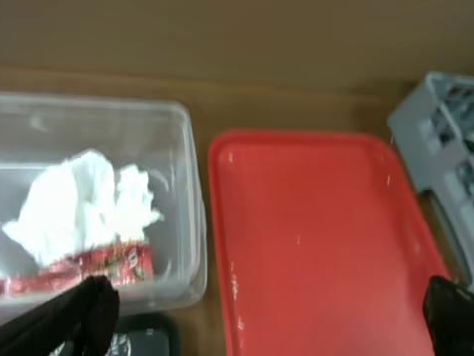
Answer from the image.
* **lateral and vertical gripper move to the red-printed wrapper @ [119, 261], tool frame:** Left by 14.8 cm; down by 13.7 cm.
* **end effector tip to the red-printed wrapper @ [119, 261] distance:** 26.6 cm.
